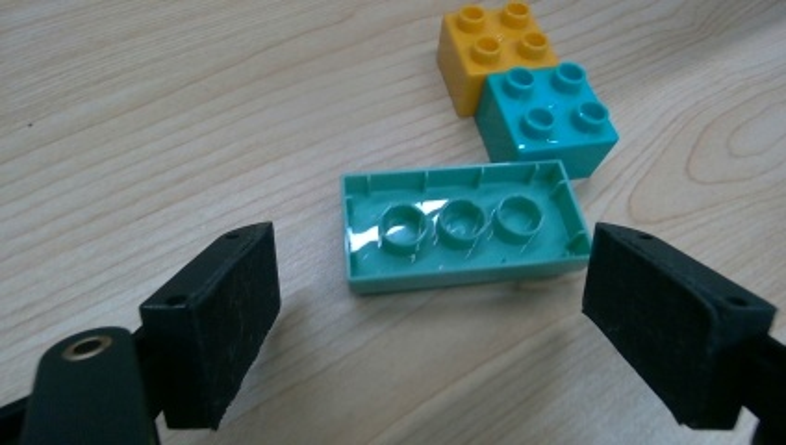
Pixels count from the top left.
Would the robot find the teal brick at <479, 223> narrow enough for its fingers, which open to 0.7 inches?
no
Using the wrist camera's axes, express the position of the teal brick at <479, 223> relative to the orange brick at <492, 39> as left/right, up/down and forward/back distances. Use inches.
left 0 inches; down 2 inches; back 1 inch
